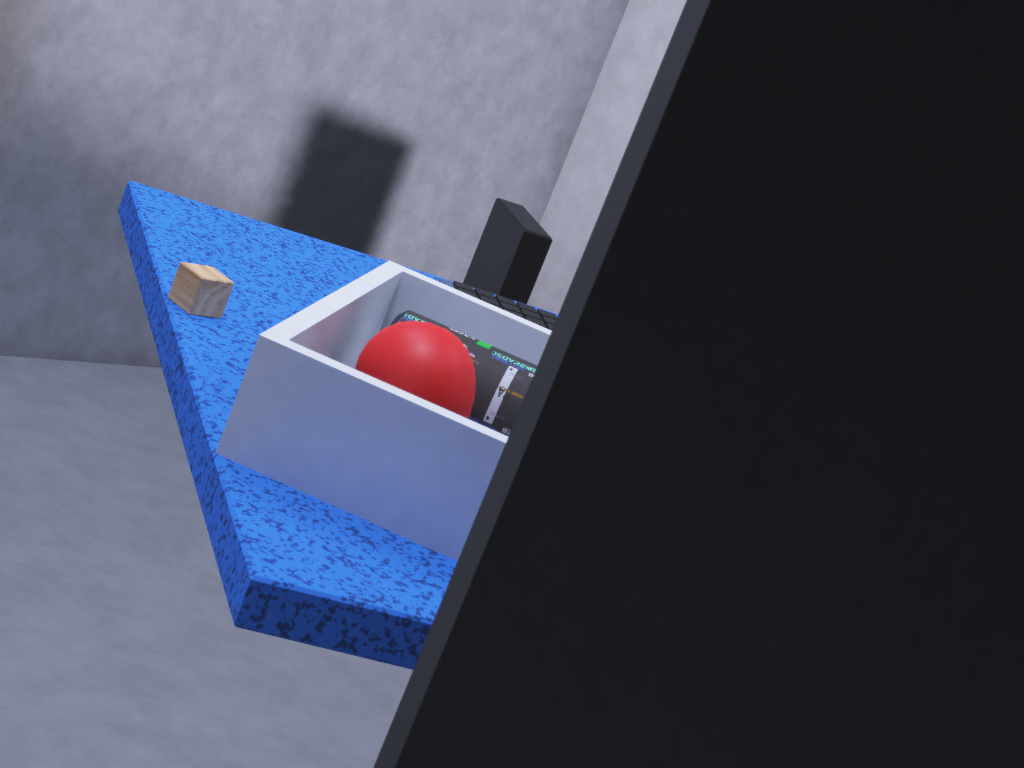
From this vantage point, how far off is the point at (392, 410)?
4.0 feet

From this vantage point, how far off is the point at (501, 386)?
4.4 feet

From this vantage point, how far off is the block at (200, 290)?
4.8 feet

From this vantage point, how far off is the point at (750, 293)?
2.5 feet

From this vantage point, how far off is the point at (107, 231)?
13.1 feet

